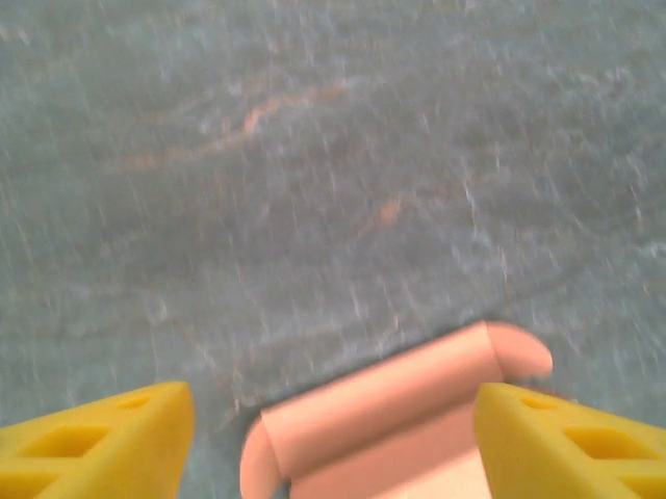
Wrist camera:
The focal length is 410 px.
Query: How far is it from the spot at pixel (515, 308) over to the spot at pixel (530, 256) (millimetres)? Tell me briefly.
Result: The distance is about 40 mm.
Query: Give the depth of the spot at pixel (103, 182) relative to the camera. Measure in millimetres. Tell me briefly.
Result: Close to 256 mm.
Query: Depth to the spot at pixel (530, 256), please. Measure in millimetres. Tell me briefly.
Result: The spot at pixel (530, 256) sits about 285 mm away.
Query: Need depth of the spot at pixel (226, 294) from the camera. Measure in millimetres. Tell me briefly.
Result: The camera is 247 mm from the spot at pixel (226, 294).
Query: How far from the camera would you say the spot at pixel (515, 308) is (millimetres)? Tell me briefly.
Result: Depth: 272 mm.
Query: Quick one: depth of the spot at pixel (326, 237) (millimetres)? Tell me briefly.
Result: Roughly 267 mm from the viewpoint.
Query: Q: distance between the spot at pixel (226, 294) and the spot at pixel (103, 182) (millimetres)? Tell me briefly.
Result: Roughly 106 mm.
